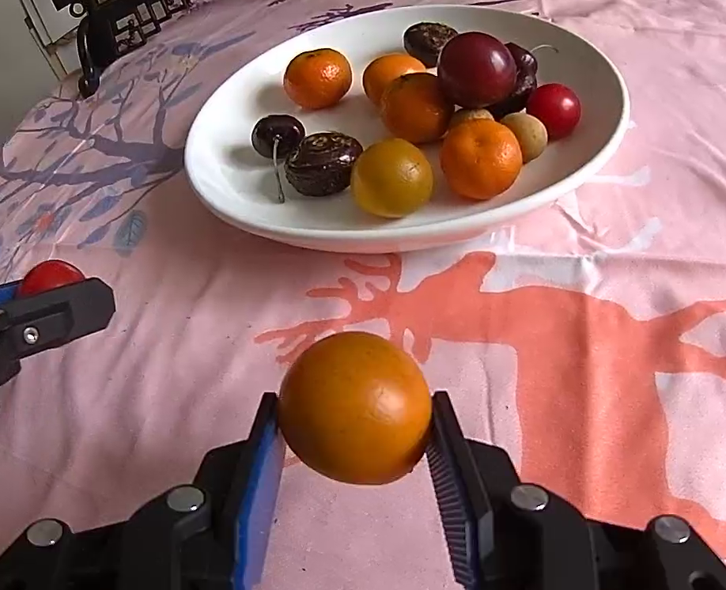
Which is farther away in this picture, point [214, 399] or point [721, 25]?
point [721, 25]
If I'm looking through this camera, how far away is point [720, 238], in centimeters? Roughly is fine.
18 centimetres
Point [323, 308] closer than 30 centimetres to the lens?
yep
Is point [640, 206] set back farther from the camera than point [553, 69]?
nope
